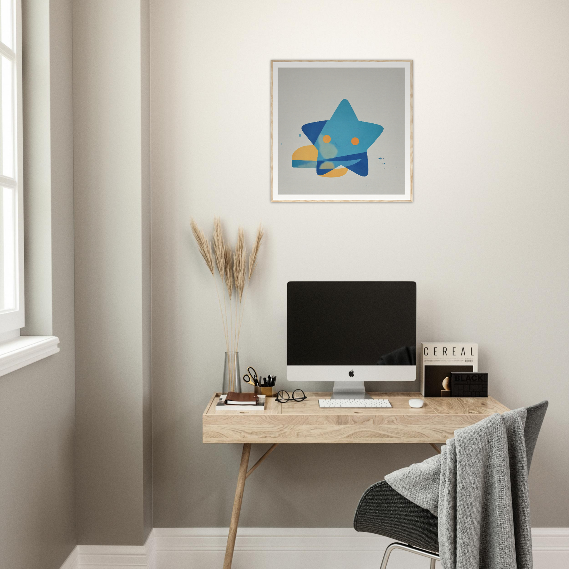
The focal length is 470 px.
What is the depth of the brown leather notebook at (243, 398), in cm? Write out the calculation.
Edges: (225, 397), (258, 399)
Actual size: about 13.3 cm
Size in the image = sqrt((258 - 225)^2 + (399 - 397)^2) = 33 px
Depth = focal length * actual size / size in the image = 470 * 13.3 / 33 = 189.4 cm
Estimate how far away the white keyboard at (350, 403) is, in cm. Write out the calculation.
Edges: (318, 403), (390, 403)
Actual size: about 29.0 cm
Size in the image = 390 - 318 = 72 px
Depth = focal length * actual size / size in the image = 470 * 29.0 / 72 = 189.3 cm
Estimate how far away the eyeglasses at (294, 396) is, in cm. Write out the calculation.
Edges: (276, 397), (305, 395)
Actual size: about 12.8 cm
Size in the image = sqrt((305 - 276)^2 + (397 - 395)^2) = 29 px
Depth = focal length * actual size / size in the image = 470 * 12.8 / 29 = 207.4 cm
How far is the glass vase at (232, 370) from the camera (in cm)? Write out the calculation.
Edges: (232, 351), (232, 391)
Actual size: about 17.0 cm
Size in the image = 391 - 351 = 40 px
Depth = focal length * actual size / size in the image = 470 * 17.0 / 40 = 199.8 cm
